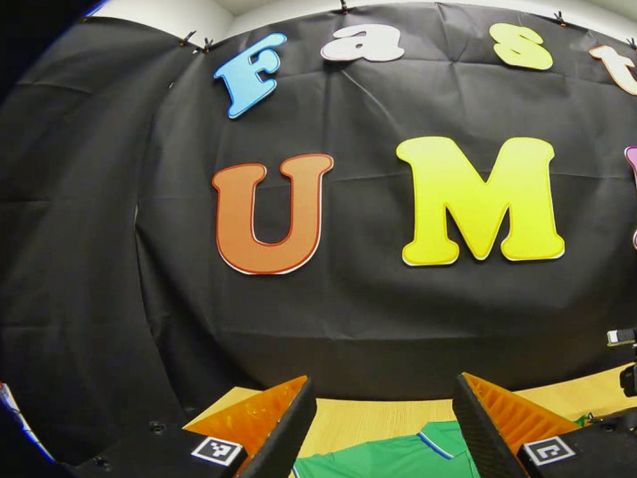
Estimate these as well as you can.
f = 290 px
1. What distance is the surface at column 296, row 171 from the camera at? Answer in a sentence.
As far as I can tell, the surface at column 296, row 171 is 62.2 cm from the camera.
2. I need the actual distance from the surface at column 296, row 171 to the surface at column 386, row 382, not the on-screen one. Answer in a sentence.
The distance separating the surface at column 296, row 171 and the surface at column 386, row 382 is roughly 54.7 cm.
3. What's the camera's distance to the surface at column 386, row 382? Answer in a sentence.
In this image, the depth of the surface at column 386, row 382 is roughly 50.1 cm.
